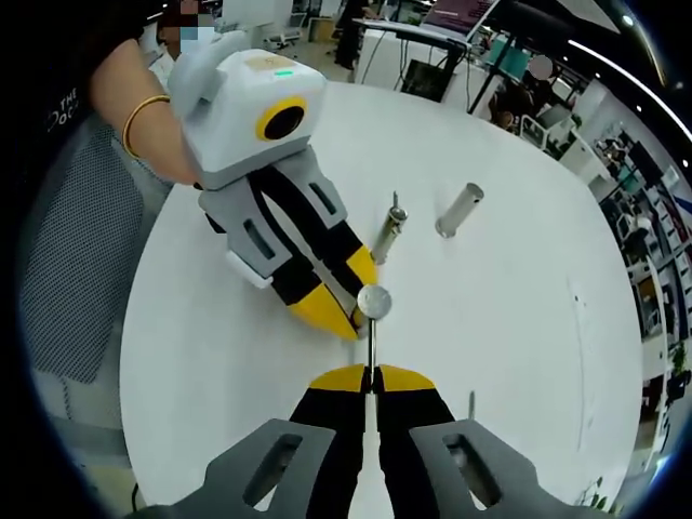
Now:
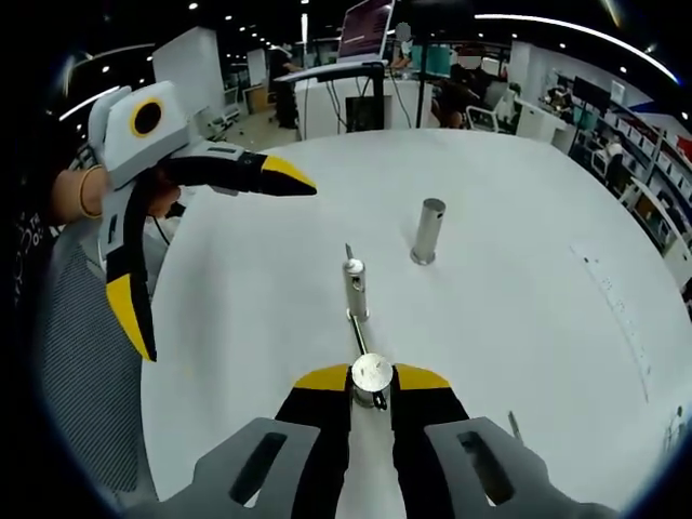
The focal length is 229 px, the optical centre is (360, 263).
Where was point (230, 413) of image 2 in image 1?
[229, 315]
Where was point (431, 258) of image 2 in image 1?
[452, 234]
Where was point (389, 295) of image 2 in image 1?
[408, 251]
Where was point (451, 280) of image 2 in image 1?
[462, 259]
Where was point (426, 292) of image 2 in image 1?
[439, 260]
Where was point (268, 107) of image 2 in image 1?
[330, 41]
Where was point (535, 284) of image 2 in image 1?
[528, 296]
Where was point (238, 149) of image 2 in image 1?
moved
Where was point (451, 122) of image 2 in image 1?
[501, 119]
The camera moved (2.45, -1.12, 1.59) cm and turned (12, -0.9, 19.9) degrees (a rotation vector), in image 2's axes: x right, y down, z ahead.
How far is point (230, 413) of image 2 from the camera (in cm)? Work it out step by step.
Same point in image 1: (229, 315)
Lens distortion: too large to triangulate
Estimated depth ≈ 12.8 cm
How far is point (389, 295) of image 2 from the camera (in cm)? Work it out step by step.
Same point in image 1: (408, 251)
Lens distortion: small
With the camera's turn undone = (408, 251) rotated by (-12, 0.9, -19.9) degrees = (413, 282)
Parallax in x = 413 - 389 = 24 px
Pixels from centre = 413 - 360 = 53 px
Depth = (focal length × move right - pixels from centre × move ahead) / parallax = (229 × 2.45 - 53 × 1.59) / 24 = (561.05 - 84.27) / 24 = 476.78 / 24 = 19.9 cm
